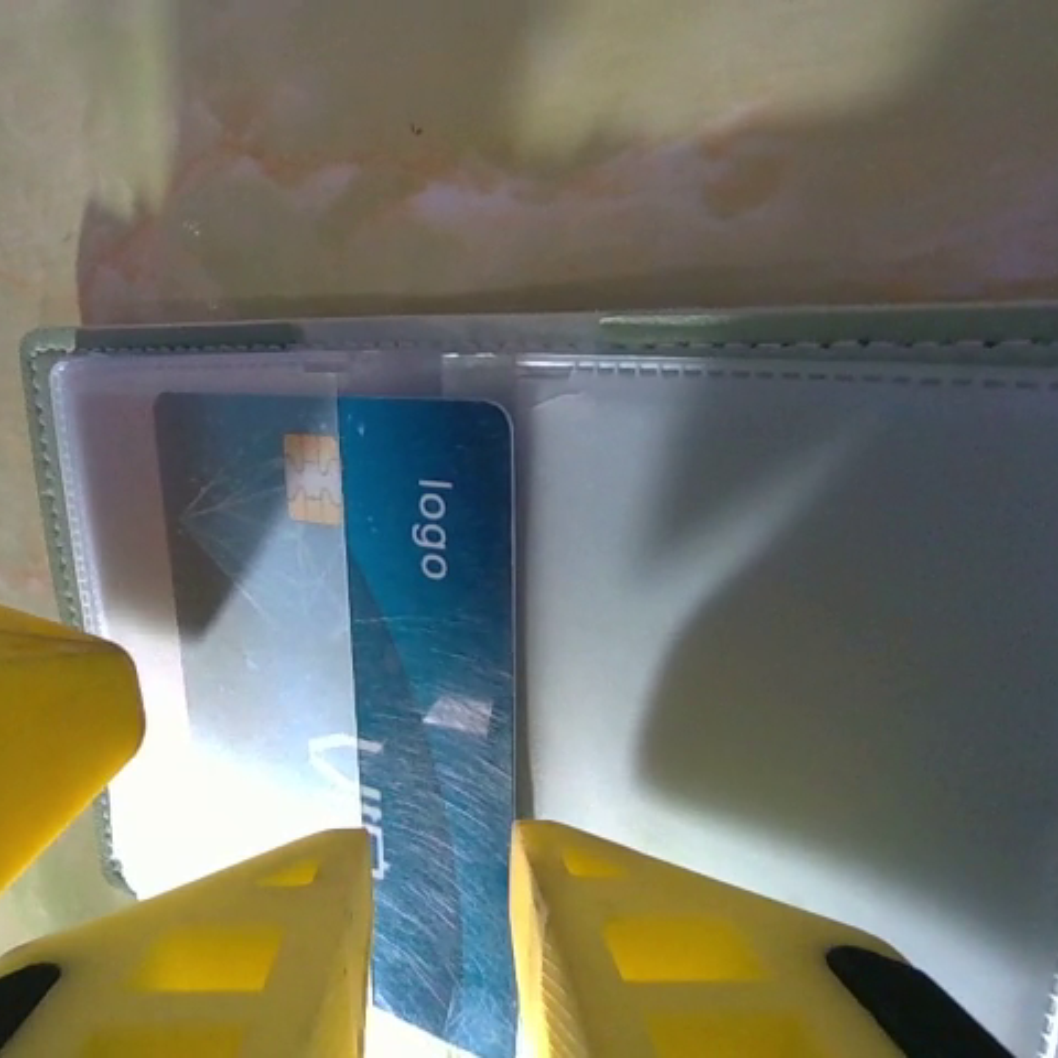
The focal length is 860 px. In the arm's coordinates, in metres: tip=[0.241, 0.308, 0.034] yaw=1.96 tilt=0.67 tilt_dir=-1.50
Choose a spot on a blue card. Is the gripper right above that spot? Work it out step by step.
Blue card: pixel (428, 706)
Spot straight below the gripper: (499, 817)
Gap right in the picture ≈ -0.010 m
Gap up in the picture ≈ 0.013 m
Picture right, in the arm's axes = (cos(yaw), sin(yaw)) = (cos(1.96), sin(1.96)) = (-0.379, 0.925)
Picture up, in the arm's axes = (-sin(yaw), cos(yaw)) = (-0.925, -0.379)
Move = gap right * picture right + gap up * picture up = -0.010 * (-0.379, 0.925) + 0.013 * (-0.925, -0.379) = (-0.008, -0.014) m
Goal = tip + move = (0.241, 0.308) + (-0.008, -0.014) = (0.233, 0.294) m
Length of the move = sqrt((-0.008)^2 + (-0.014)^2) = 0.016 m
Lined up (within 0.02 m)? 0.016 < 0.02, so yes
